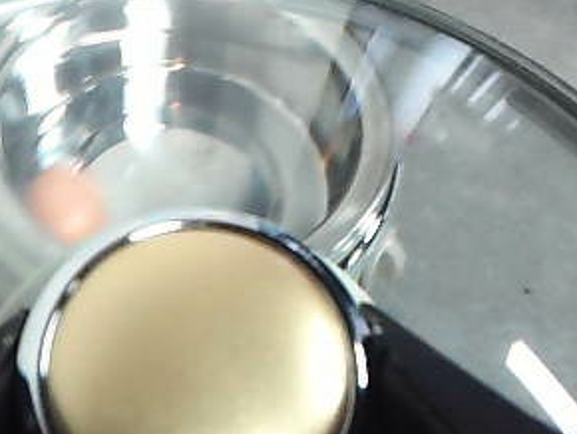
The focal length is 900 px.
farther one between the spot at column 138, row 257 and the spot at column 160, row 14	spot at column 160, row 14
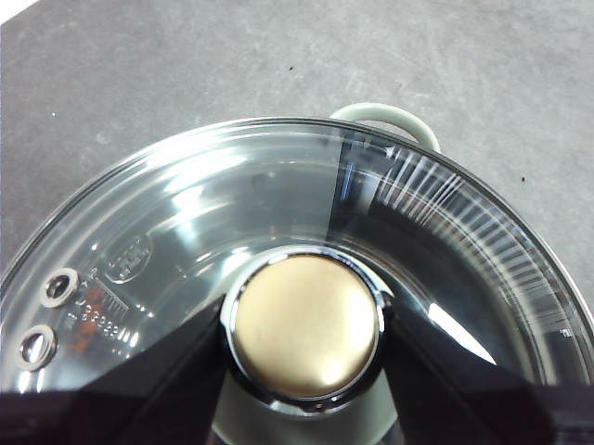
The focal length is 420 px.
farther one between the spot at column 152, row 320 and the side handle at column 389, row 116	side handle at column 389, row 116
